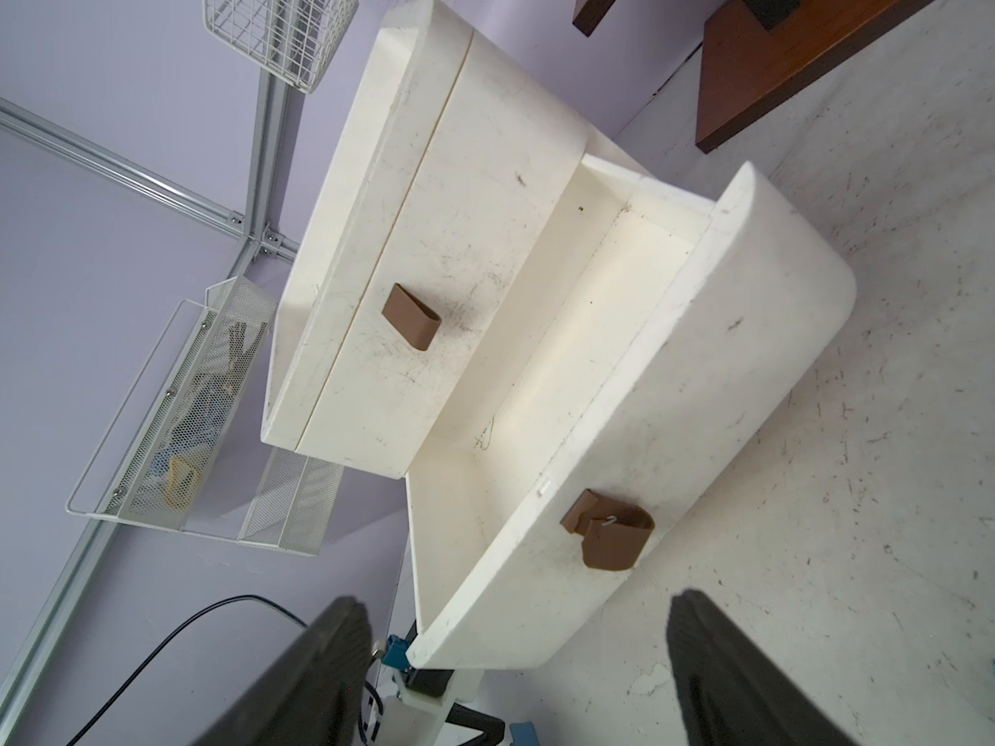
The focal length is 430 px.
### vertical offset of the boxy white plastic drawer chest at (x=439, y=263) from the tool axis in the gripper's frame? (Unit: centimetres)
3.0 up

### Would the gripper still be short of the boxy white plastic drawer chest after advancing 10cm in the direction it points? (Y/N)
Y

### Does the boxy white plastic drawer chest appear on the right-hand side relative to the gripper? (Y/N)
N

